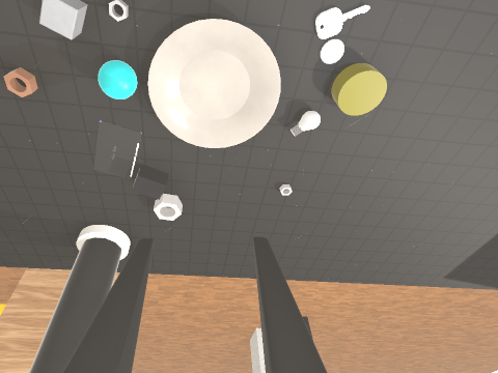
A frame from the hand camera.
Measured from the fingertips, the bulb at (307,122) is 25.1 centimeters away.
In the pointing direction, the distance still to close between the jaws and the ball at (117,80) is 19.6 centimeters.
The left-right offset of the nut at (114,13) with respect to the end effector is 9.3 centimeters to the left.
Distance from the claw tips to the coin at (332,51) is estimated at 27.0 centimeters.
The Euclidean distance from the gripper fingertips to the cylinder at (359,89) is 26.9 centimeters.
Relative to my fingers, the key at (334,21) is on my right.
The lateral shift required before the jaws line up with the ball at (117,80) is 9.5 centimeters to the left.
